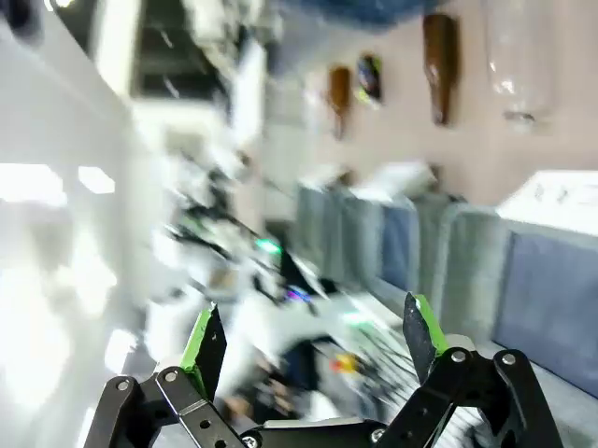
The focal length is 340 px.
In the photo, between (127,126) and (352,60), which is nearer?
(352,60)

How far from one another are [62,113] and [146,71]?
2.716 m

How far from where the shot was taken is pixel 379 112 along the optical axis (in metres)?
0.717

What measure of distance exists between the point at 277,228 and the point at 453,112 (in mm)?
1724

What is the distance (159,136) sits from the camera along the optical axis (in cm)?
509.0

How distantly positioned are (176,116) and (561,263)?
561.6 cm

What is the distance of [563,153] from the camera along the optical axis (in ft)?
1.028

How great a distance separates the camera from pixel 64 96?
247.3 cm

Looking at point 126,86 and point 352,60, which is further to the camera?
point 126,86

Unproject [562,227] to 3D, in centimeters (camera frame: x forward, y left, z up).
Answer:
(23.7, -23.5, 0.2)

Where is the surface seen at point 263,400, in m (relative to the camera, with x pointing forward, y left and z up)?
(2.331, 0.272, -1.290)

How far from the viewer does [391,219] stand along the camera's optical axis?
0.687 meters

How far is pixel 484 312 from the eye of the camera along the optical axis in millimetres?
425

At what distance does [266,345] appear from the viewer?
0.974 meters

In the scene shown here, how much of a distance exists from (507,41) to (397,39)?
30.3 cm

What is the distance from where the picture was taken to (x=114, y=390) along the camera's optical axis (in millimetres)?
87

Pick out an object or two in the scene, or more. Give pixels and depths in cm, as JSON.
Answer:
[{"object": "dark can", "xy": [369, 77], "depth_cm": 68.0}]

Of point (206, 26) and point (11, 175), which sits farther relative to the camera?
point (206, 26)
